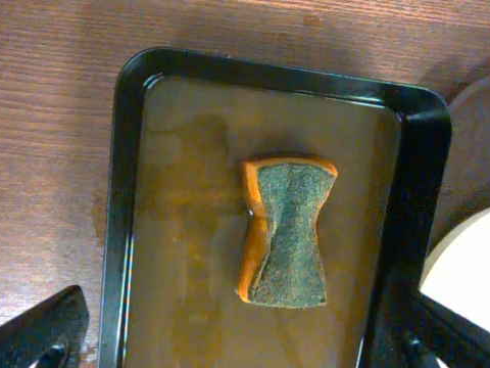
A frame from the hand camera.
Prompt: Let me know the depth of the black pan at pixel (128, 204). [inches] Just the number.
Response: 8.3

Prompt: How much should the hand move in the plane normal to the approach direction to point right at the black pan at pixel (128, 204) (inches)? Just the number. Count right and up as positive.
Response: [-2.8, -1.3]

